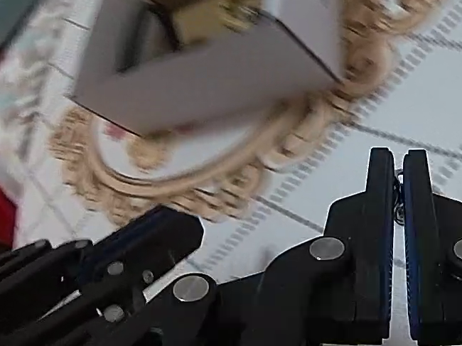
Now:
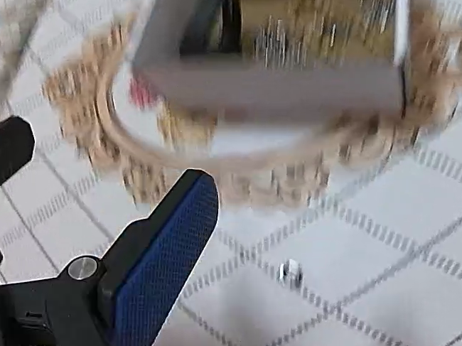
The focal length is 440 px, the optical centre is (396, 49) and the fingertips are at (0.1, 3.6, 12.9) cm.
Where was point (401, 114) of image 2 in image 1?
[334, 84]
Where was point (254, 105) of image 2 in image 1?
[200, 112]
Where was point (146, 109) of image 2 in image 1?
[120, 141]
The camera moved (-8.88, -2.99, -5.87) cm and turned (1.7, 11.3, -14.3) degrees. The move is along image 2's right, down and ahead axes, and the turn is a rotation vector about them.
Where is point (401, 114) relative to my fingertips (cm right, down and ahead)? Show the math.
Match in image 1: (334, 84)
Lens distortion: small
Corrected for the turn = (334, 84) rotated by (-1.7, -11.3, 14.3) degrees = (233, 71)
Shift in x = 233 - 401 = -168 px
Pixels from centre = 233 - 396 = -163 px
Depth = (focal length * move right - pixels from centre * move ahead) / shift = (440 * (-8.88) - (-163) * (-5.87)) / (-168) = (-3907.2 - 956.81) / (-168) = -4864.01 / (-168) = 29.0 cm
Right of the camera = (x - centre x) * depth / focal length = (401 - 396) * 29.0 / 440 = 0.3 cm
Down from the camera = (y - centre y) * depth / focal length = (114 - 49) * 29.0 / 440 = 4.3 cm
From the fingertips = (right, down, depth) - fingertips = (0.3, 4.3, 29.0) - (0.1, 3.6, 12.9) = (0.2, 0.7, 16.1) cm
Between the fingers? no
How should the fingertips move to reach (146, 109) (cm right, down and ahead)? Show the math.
Match in image 1: (120, 141)
Lens distortion: too large to triangulate
Depth ≈ 30.2 cm
Right of the camera ≈ -19.6 cm
Down from the camera ≈ 4.7 cm
From the fingertips = (right, down, depth) - fingertips = (-19.6, 4.7, 30.2) - (0.1, 3.6, 12.9) = (-19.7, 1.1, 17.3) cm
Between the fingers? no
